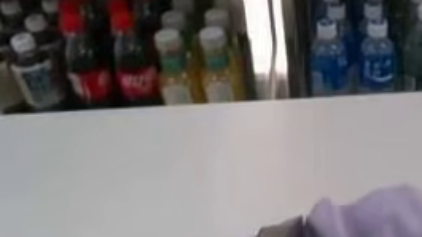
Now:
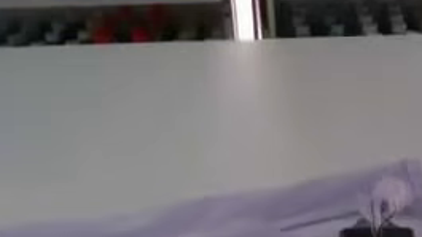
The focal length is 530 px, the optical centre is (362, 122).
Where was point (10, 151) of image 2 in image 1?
out of view
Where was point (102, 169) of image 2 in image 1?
out of view
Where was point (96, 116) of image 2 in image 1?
out of view
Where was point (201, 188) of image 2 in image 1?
out of view
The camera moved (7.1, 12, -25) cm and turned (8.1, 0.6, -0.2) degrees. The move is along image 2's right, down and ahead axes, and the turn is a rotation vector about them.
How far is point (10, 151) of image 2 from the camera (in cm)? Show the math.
Same point in image 1: out of view, so can't triangulate
Depth ≈ 36.1 cm
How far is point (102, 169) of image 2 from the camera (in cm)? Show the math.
Same point in image 1: out of view, so can't triangulate
Depth ≈ 34.3 cm
